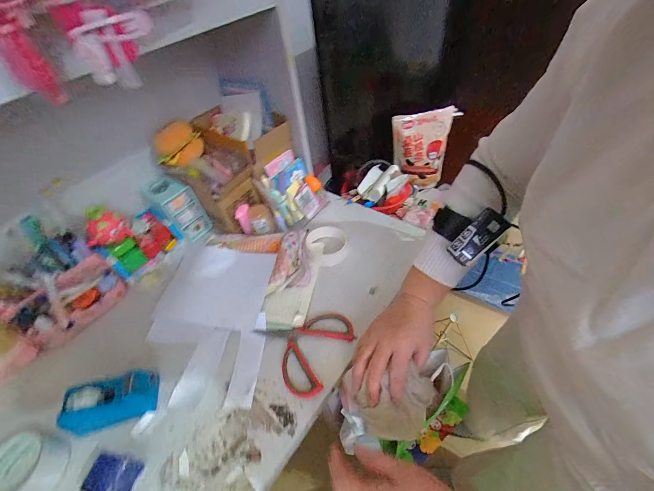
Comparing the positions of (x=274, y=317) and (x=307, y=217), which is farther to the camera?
(x=307, y=217)

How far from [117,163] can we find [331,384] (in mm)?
522

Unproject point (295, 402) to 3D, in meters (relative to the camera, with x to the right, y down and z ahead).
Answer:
(-0.044, 0.220, 0.413)

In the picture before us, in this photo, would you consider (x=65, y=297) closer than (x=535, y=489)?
No

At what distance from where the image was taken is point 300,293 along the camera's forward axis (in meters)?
0.513

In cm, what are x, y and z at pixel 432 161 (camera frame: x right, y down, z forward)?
(32.3, -25.7, 90.0)

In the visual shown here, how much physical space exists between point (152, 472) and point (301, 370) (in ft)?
0.729

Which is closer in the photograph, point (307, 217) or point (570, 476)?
point (570, 476)

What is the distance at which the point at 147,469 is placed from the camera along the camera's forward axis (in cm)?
38.2

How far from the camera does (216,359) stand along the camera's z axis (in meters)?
0.463

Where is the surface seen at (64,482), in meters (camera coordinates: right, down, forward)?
(-0.330, 0.298, 0.371)

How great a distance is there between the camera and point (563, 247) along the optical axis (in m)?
0.223

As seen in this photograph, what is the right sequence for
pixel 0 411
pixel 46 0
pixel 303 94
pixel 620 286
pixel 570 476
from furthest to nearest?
1. pixel 303 94
2. pixel 0 411
3. pixel 570 476
4. pixel 46 0
5. pixel 620 286

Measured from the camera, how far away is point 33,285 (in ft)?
1.622

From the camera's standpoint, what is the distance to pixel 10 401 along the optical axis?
0.456 meters

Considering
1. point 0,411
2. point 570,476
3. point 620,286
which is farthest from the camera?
point 0,411

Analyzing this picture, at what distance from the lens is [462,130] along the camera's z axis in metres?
1.060

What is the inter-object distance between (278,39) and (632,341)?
629mm

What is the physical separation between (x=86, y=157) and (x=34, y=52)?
0.283 metres

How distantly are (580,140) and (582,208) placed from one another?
0.049m

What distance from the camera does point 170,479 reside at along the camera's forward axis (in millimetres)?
372

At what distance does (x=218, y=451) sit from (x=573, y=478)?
45.2 centimetres

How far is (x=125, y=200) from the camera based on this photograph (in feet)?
1.901
